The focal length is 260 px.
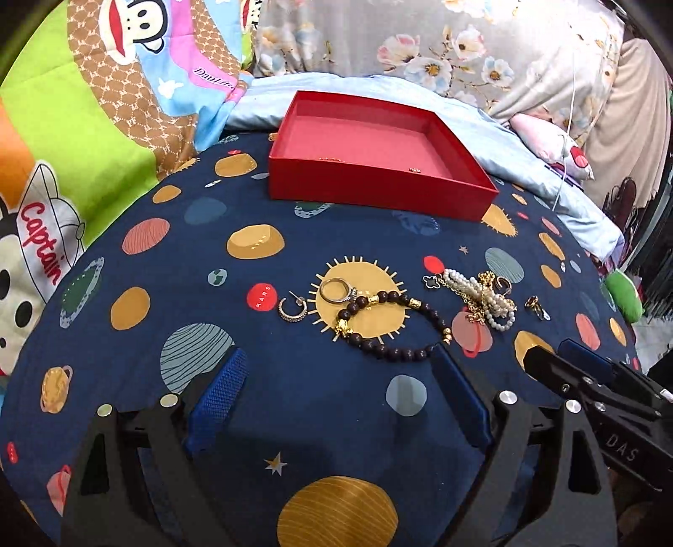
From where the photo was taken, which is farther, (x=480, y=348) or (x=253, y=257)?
(x=253, y=257)

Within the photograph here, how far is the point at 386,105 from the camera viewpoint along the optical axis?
14.32 inches

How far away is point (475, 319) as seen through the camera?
17.0 centimetres

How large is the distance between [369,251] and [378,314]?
60 millimetres

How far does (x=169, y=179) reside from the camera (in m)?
0.263

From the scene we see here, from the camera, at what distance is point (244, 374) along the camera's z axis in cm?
11.2

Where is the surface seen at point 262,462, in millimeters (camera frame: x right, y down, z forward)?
(-35, 88, 93)

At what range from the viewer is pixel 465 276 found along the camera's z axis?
7.94 inches

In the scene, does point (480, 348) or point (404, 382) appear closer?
point (404, 382)

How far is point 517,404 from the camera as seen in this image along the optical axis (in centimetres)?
6.1

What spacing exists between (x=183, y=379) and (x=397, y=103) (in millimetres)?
462

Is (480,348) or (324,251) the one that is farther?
(324,251)

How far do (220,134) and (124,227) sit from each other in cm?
27.5

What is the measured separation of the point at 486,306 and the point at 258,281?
168 mm

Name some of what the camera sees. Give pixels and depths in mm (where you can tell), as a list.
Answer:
- pale blue cover [484,135]
- floral blanket [421,42]
- red box [370,139]: 352 mm
- bed [139,337]: 122 mm
- cartoon monkey quilt [105,126]

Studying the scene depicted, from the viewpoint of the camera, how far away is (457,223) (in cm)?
25.6

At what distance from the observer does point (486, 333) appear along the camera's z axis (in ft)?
0.534

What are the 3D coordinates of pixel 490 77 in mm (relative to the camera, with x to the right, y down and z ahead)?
(710, -909, 774)
